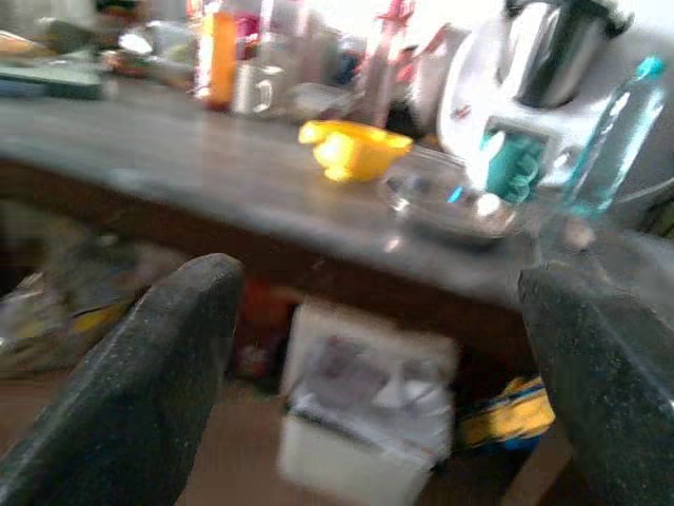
Input: the depth at the point at (x=553, y=288)?
Output: 8.6 cm
Input: Am I right that the point at (x=586, y=253) is closer to the camera than the point at (x=21, y=367), or not? (yes/no)
Output: yes
Input: Of the point at (x=439, y=439) and the point at (x=263, y=173), which sits deeper in the scene?
Output: the point at (x=439, y=439)
Input: Can you measure the point at (x=439, y=439) to the point at (x=553, y=288)?
Output: 82.9 cm
Input: What is the depth value of the point at (x=166, y=330)?
Output: 6.6 cm
Input: Tell me how far into the scene the point at (x=631, y=455) sits, measured from the camera.
Output: 6.4 cm
Input: Please give distance of the point at (x=166, y=330) from the point at (x=586, y=253).
Output: 53.2 cm
